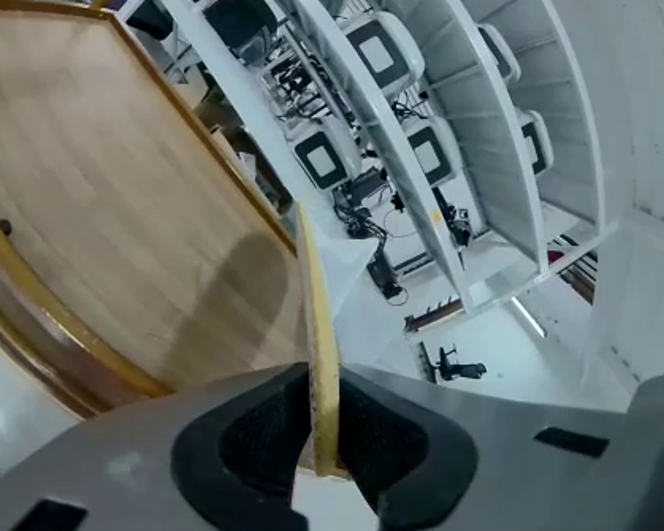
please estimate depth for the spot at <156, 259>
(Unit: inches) 6.4
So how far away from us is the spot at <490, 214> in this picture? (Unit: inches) 52.6
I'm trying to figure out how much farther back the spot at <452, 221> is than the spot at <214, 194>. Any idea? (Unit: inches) 33.3
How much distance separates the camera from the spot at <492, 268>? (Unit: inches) 55.2
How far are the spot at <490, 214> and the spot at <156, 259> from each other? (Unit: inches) 65.0
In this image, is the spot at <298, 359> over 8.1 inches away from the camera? Yes.
